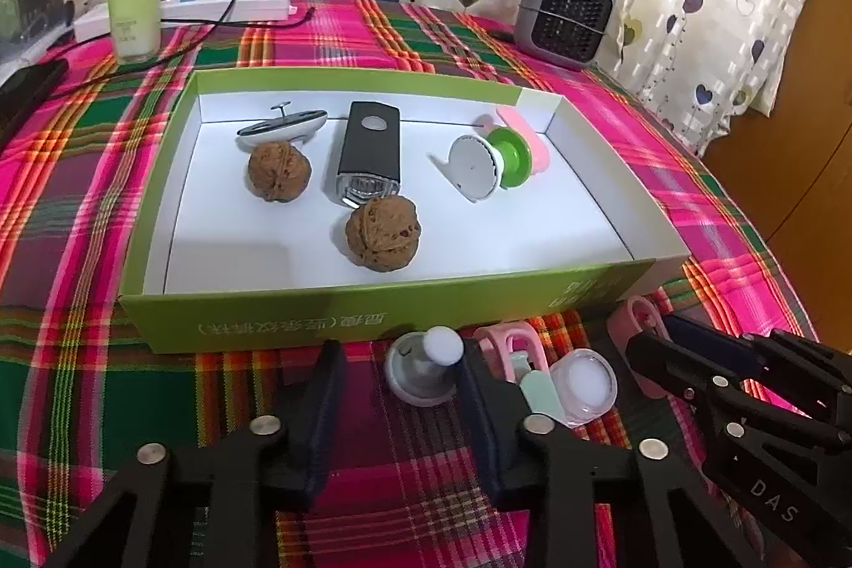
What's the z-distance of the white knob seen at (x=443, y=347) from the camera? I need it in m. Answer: It's 0.108 m away.
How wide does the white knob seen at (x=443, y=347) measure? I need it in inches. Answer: Close to 0.5 in.
